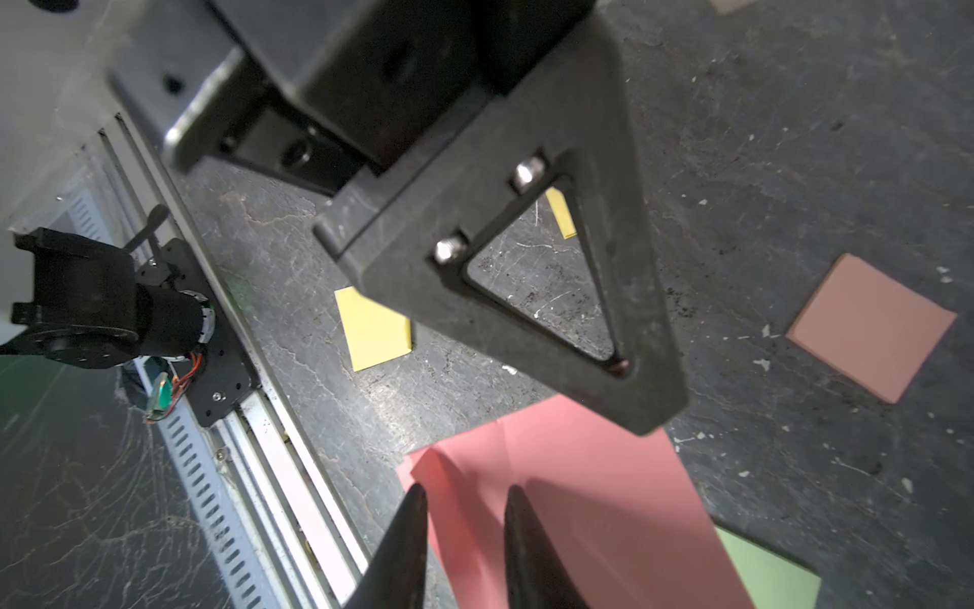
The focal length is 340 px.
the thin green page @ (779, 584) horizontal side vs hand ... right
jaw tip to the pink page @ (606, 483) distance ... 0.04 m
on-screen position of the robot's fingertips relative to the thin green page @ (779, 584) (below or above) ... above
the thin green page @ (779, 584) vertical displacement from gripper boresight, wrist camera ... down 0.18 m
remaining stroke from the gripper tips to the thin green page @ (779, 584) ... 0.07 m
